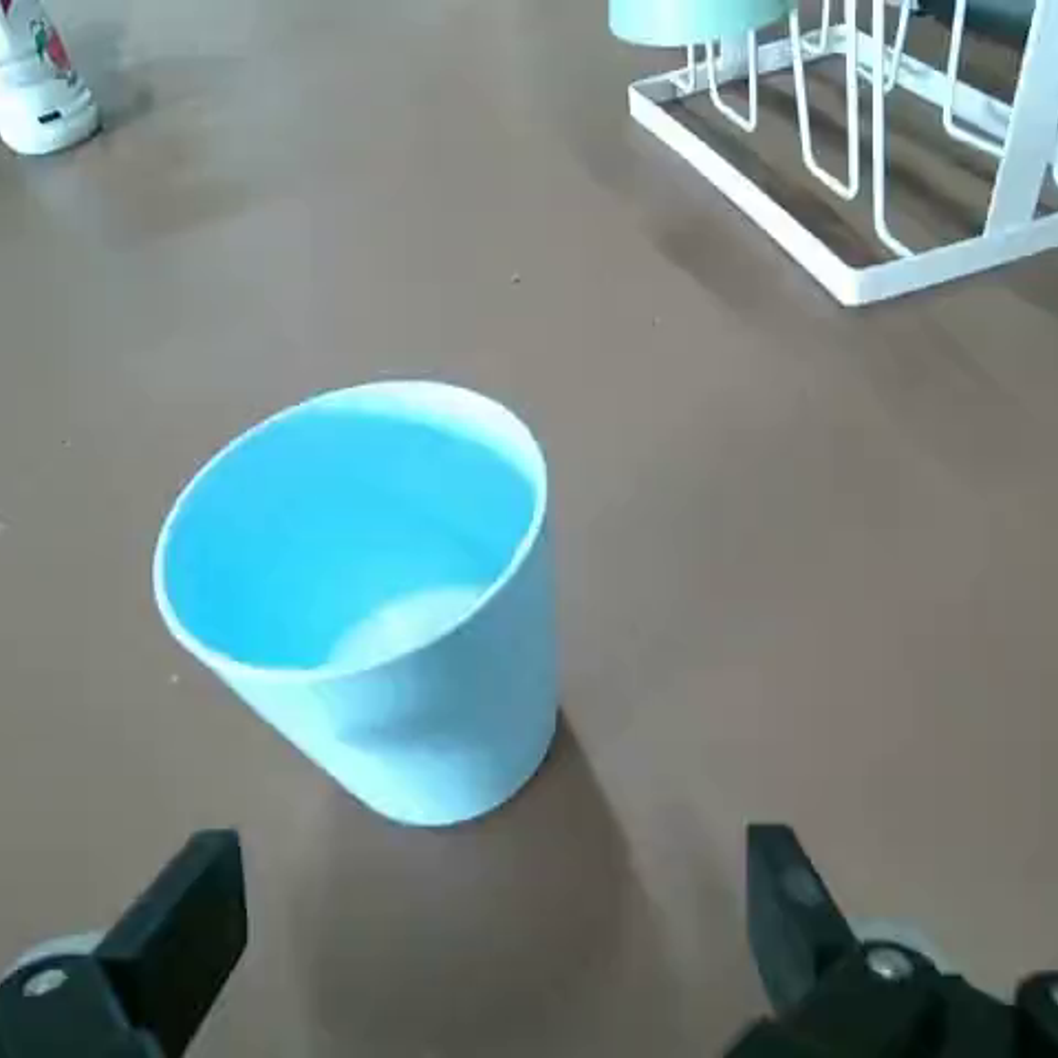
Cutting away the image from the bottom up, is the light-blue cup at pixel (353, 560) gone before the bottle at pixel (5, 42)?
yes

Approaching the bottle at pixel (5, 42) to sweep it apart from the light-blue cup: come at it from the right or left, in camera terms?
right

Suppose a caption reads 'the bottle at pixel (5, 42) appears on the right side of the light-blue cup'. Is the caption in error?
yes

